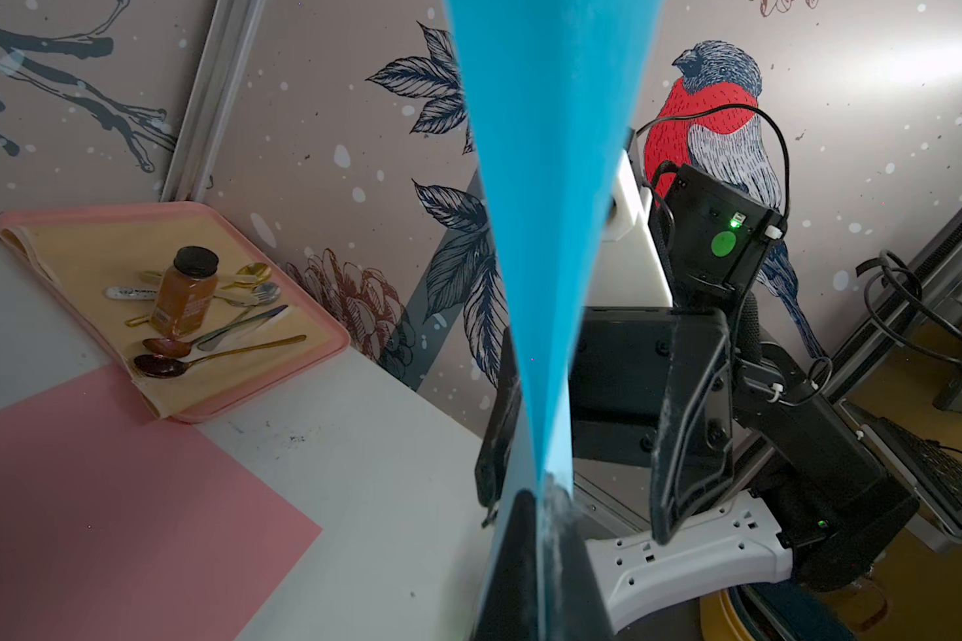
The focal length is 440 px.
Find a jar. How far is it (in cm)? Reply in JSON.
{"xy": [188, 285], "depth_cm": 52.5}
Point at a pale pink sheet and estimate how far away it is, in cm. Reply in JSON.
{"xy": [97, 536], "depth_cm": 37.5}
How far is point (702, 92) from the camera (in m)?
0.60
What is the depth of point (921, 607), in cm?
71.0
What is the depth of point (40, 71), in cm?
53.4
